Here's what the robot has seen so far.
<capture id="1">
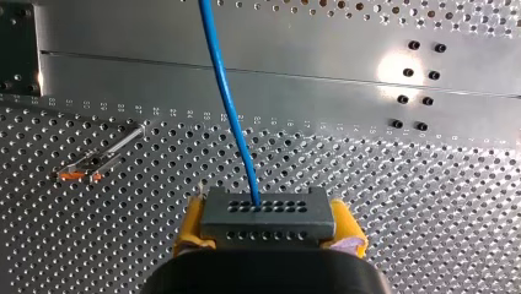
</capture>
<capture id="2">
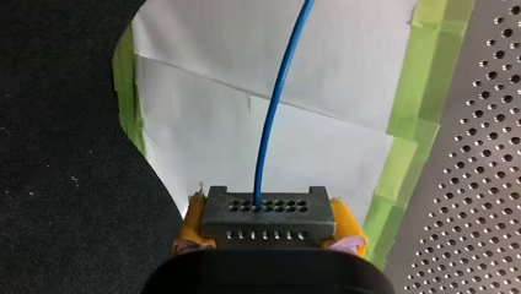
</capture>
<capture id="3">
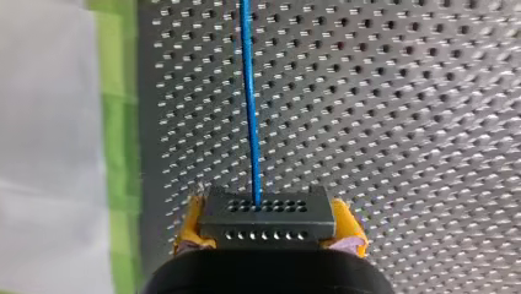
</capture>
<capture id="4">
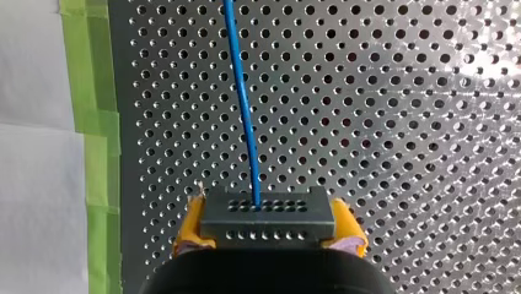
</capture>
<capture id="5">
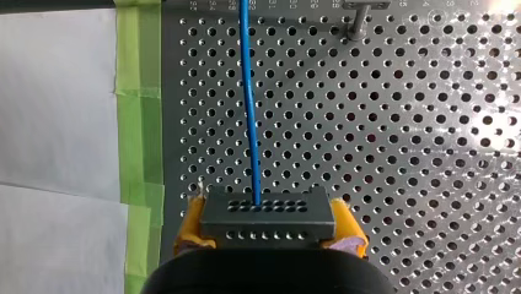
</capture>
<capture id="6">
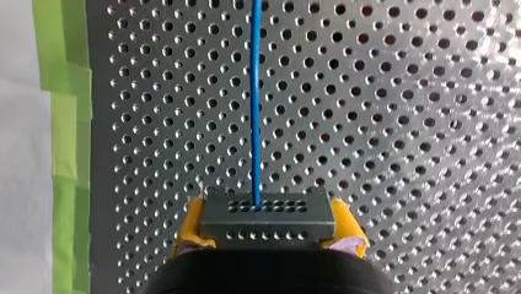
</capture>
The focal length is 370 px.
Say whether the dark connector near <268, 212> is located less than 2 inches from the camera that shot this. nope
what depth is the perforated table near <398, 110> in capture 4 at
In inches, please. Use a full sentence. The perforated table near <398, 110> in capture 4 has a depth from the camera of 13.6 inches.
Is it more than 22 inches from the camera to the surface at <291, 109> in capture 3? nope
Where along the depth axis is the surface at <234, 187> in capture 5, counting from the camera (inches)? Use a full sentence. Relative to the camera, the surface at <234, 187> in capture 5 sits at a depth of 15.2 inches.
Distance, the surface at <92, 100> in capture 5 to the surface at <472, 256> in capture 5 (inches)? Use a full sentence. A straight line from the surface at <92, 100> in capture 5 to the surface at <472, 256> in capture 5 would be 16.4 inches long.
